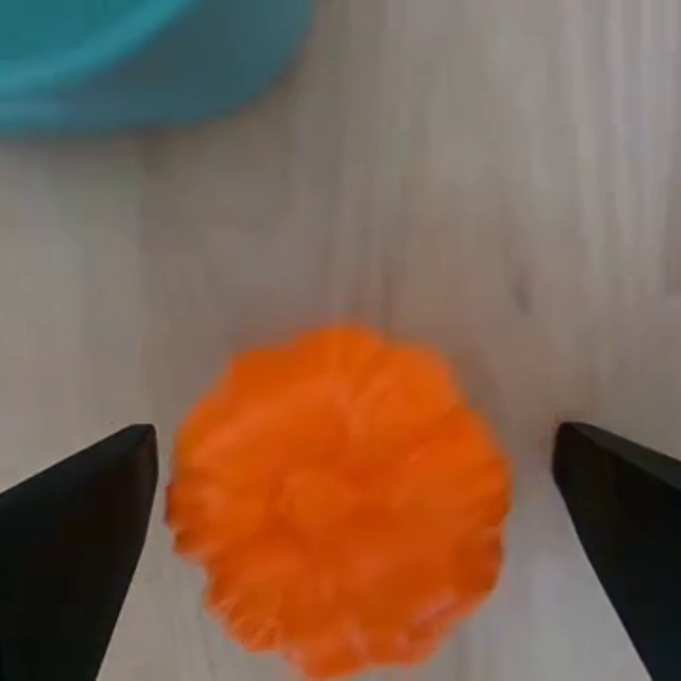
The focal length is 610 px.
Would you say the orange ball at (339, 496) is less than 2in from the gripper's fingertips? Yes
